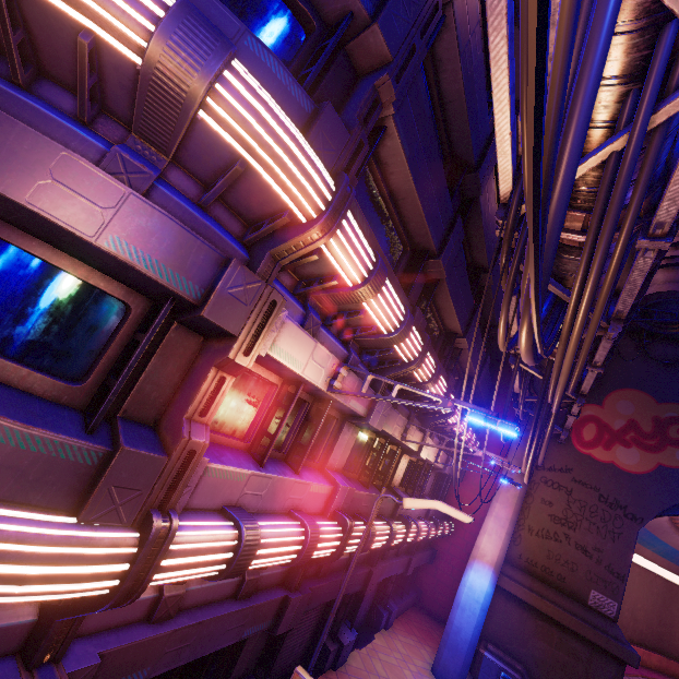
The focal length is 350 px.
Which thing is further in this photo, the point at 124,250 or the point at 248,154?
the point at 248,154

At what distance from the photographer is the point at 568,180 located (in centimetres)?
319

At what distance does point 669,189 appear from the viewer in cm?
424

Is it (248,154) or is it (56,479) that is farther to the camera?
(248,154)

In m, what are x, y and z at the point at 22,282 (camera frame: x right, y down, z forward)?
(-3.29, -0.60, 3.61)

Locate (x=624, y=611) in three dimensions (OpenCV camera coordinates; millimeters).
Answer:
(24985, 23835, 30594)

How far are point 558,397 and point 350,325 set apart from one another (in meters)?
4.08

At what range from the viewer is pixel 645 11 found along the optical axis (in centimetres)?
311

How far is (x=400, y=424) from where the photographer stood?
10286 millimetres

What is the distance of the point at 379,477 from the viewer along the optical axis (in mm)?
11981

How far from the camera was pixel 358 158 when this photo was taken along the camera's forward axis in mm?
5069

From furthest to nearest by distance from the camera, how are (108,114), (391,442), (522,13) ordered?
(391,442), (108,114), (522,13)

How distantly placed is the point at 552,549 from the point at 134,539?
62.1 feet

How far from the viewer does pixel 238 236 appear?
4.78m

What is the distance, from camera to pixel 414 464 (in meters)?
14.3

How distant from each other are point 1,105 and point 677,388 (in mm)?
23904

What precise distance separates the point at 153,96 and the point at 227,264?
1.71 metres

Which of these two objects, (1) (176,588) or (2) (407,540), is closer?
(1) (176,588)

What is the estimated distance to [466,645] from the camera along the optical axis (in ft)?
42.6

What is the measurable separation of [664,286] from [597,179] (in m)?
14.6

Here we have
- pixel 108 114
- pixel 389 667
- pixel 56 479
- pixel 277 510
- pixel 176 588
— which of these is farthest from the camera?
pixel 389 667

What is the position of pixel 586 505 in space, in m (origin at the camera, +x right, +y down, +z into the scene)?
(11.48, 7.73, 16.25)

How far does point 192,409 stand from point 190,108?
3.15 meters
